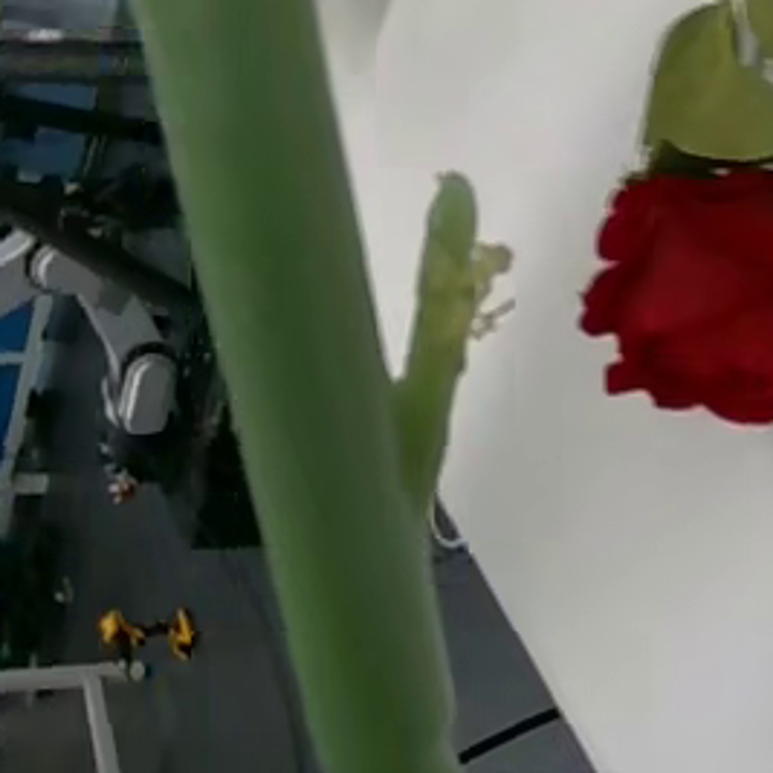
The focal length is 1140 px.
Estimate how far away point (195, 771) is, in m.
2.84
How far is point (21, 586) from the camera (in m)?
4.44
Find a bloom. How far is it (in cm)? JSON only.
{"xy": [733, 296], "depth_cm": 29.7}
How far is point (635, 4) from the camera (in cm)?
43.2
